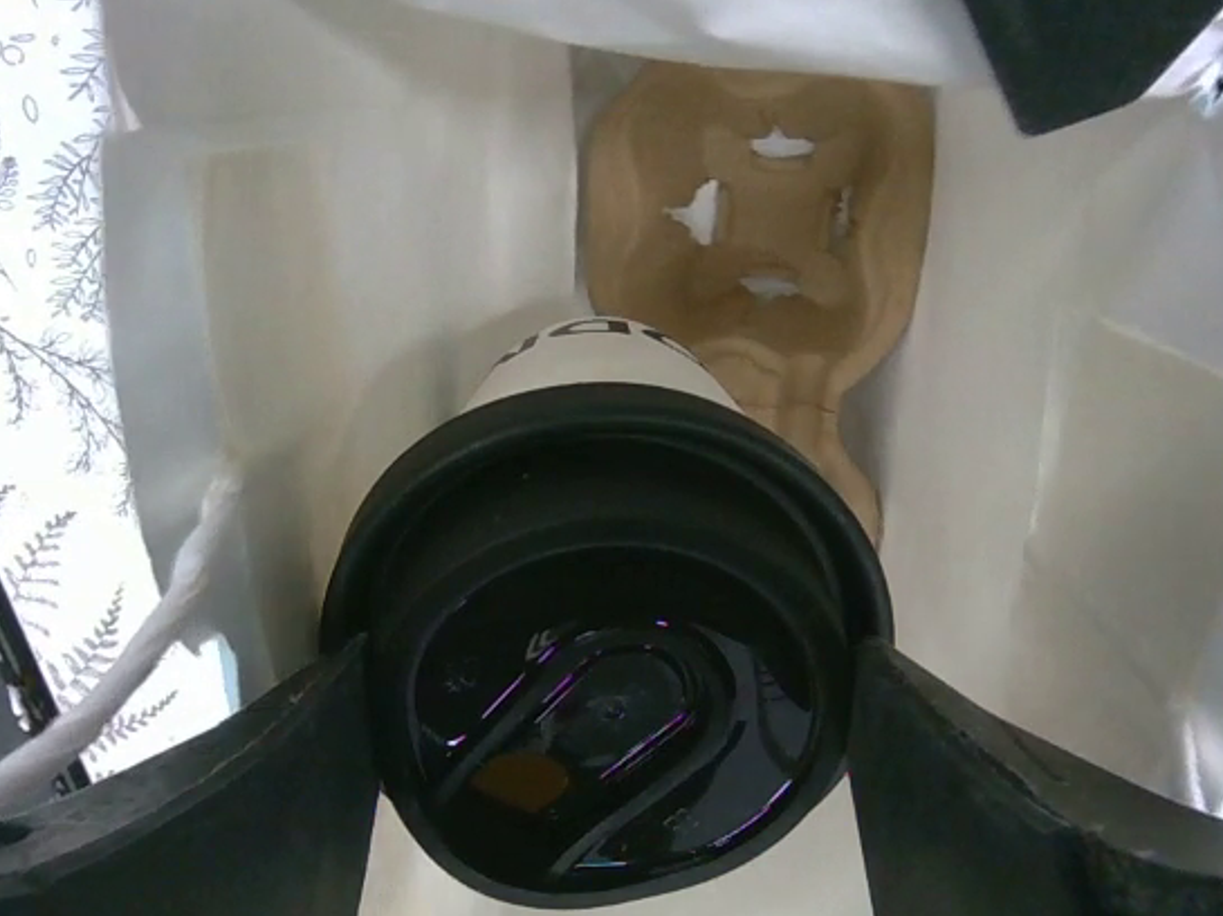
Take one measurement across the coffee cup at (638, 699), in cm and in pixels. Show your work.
Physical size ≈ 8.2 cm
Endpoints: (515, 393), (710, 878)
Size in the image = √((710 − 515)² + (878 − 393)²) = 523 px
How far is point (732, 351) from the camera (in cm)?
24.9
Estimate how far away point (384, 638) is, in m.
0.133
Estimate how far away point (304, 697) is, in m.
0.115
